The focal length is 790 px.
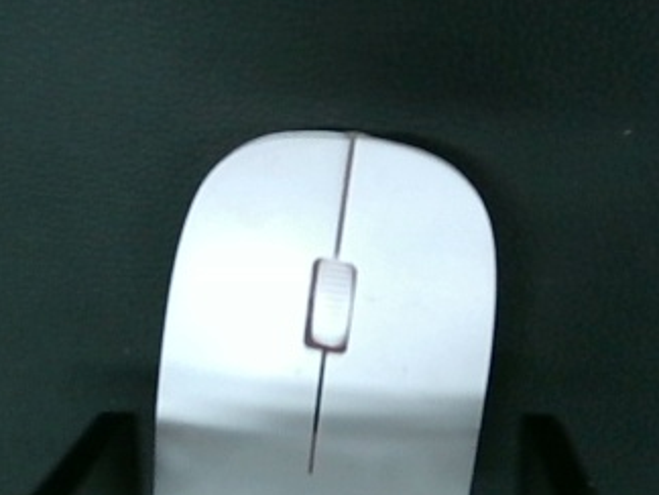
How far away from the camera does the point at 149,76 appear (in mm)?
145

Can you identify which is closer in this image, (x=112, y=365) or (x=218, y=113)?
(x=218, y=113)

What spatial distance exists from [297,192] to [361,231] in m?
0.01

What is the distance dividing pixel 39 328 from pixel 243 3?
7.8 centimetres

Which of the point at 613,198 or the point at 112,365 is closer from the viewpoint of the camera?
the point at 613,198

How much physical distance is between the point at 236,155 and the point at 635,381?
90mm

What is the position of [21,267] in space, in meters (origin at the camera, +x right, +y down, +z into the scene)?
(-0.061, 0.004, 0.161)

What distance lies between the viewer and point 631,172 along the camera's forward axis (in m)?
0.14

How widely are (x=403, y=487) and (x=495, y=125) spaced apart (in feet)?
0.22

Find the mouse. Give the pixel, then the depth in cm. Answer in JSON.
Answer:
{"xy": [324, 379], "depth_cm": 14.1}

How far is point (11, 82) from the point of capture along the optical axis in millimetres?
148

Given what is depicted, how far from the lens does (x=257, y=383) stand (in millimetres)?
142

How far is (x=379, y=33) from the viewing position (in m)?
0.14

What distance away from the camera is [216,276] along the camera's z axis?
5.45 inches

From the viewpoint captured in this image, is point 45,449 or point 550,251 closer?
point 550,251

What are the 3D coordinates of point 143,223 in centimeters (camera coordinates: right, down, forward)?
(-3.6, -0.5, 15.5)

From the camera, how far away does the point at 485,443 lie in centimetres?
16.3

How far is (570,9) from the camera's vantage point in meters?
0.13
